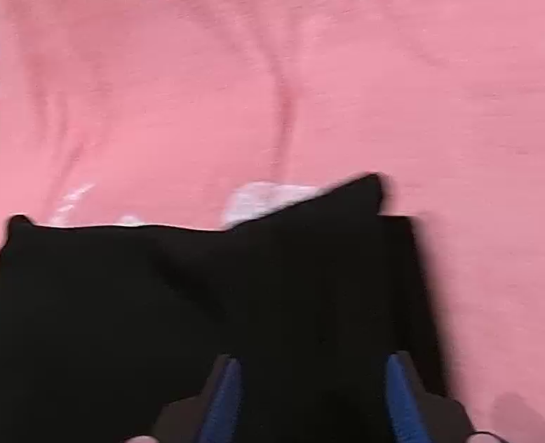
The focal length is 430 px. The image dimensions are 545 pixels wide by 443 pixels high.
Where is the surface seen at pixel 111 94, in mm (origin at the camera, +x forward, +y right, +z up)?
(504, -205, 162)

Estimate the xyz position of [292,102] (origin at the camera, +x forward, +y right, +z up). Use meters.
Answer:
(0.397, 0.018, 0.112)

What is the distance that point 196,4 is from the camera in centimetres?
47.0

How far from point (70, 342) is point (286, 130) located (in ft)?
0.811

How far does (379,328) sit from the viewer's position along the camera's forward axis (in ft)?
0.615

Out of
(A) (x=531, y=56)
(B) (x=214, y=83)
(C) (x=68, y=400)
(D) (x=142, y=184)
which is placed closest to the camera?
(C) (x=68, y=400)

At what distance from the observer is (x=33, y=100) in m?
0.555

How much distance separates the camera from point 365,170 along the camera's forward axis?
0.282 meters

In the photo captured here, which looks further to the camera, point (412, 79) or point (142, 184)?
point (142, 184)

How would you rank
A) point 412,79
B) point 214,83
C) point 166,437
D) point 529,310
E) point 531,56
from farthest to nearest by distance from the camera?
point 214,83, point 412,79, point 531,56, point 529,310, point 166,437

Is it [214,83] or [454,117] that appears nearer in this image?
[454,117]

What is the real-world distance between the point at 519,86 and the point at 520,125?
0.043 m

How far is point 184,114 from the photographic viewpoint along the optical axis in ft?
1.475

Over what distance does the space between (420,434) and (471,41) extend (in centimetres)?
33.2

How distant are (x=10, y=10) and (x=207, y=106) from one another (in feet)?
1.447

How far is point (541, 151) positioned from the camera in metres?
0.216

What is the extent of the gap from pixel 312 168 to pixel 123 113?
284 mm

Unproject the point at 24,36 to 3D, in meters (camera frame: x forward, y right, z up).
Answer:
(0.549, -0.393, 0.294)

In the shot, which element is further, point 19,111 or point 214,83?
point 19,111

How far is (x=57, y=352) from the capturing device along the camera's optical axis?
0.243 metres

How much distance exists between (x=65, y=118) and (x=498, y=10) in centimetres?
52.7

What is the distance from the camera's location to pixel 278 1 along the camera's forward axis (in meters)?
0.444

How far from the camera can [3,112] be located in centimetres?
58.4
